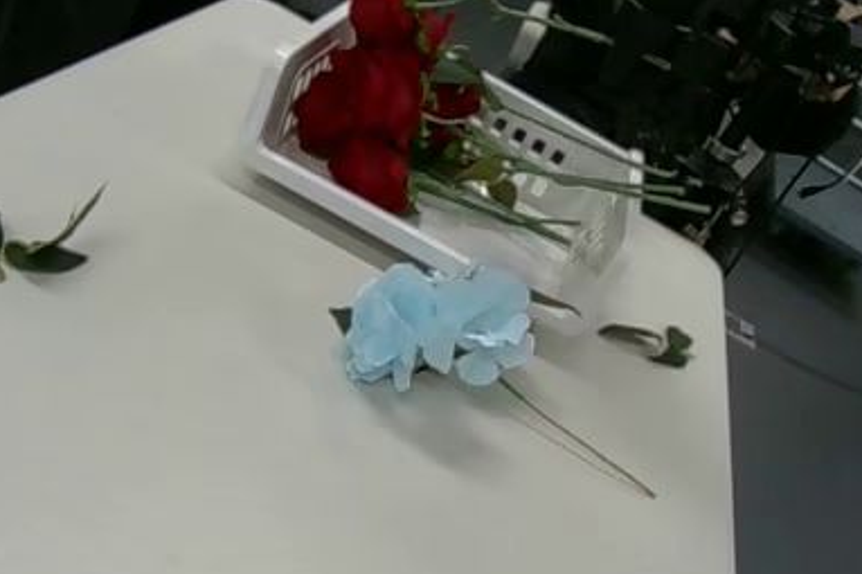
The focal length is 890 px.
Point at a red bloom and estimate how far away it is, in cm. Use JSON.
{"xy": [327, 111], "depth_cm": 84.3}
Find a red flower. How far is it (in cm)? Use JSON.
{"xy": [363, 167], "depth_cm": 81.5}
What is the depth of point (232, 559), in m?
0.515
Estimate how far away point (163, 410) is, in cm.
57.6
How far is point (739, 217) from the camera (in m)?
1.229
